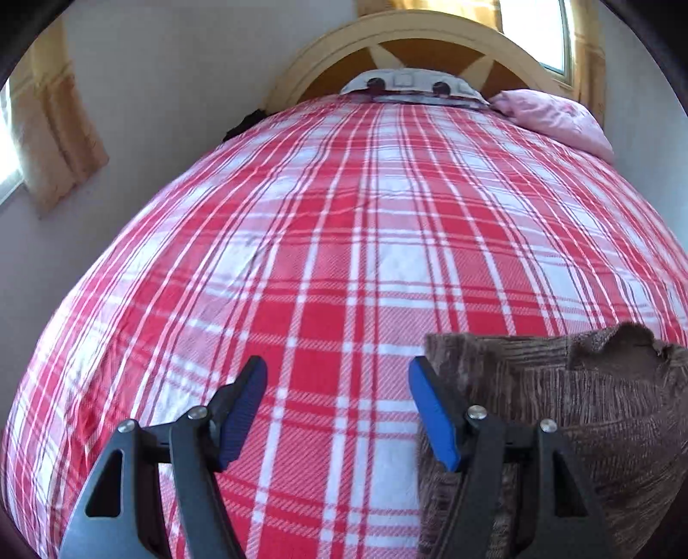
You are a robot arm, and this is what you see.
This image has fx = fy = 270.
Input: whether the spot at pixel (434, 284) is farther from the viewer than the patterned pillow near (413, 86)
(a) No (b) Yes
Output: (a)
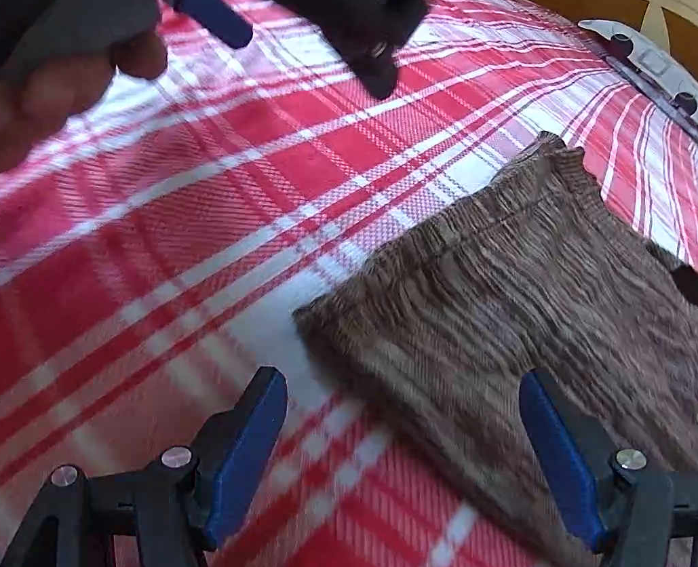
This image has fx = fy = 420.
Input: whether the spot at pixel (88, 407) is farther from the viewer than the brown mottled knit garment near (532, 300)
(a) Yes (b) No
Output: (b)
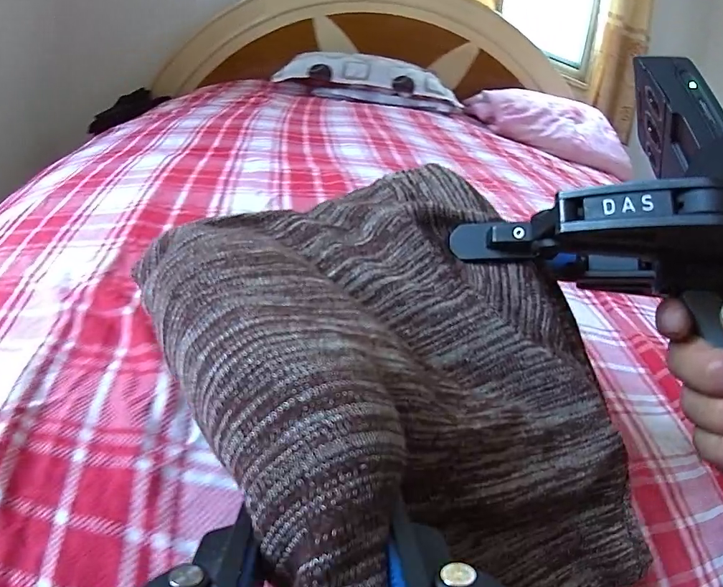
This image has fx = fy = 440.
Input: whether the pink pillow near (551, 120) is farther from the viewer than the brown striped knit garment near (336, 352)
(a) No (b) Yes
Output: (b)
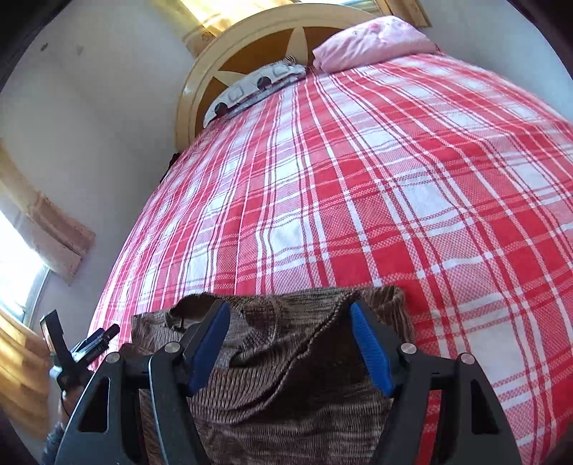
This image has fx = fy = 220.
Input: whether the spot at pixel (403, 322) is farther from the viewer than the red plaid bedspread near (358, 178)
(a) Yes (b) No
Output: (b)
